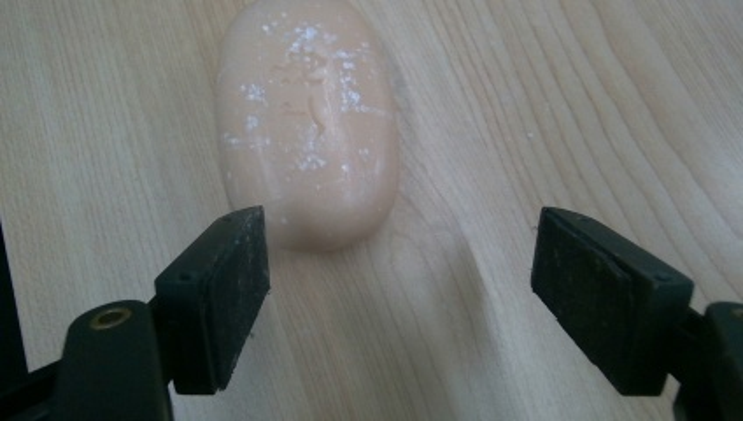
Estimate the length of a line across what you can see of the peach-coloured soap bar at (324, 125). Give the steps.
True size ≈ 5.4 cm
Endpoints: (218, 125), (395, 125)
Apparent size = 395 − 218 = 177 px
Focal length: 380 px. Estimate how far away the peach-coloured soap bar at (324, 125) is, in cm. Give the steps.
Depth = focal length × true size / apparent size = 380 × 5.4 / 177 = 11.6 cm
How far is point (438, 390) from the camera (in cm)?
12.2
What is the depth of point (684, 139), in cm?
14.3
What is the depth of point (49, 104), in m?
0.14
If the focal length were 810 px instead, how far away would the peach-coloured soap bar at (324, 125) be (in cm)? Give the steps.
Depth = focal length × true size / apparent size = 810 × 5.4 / 177 = 24.7 cm
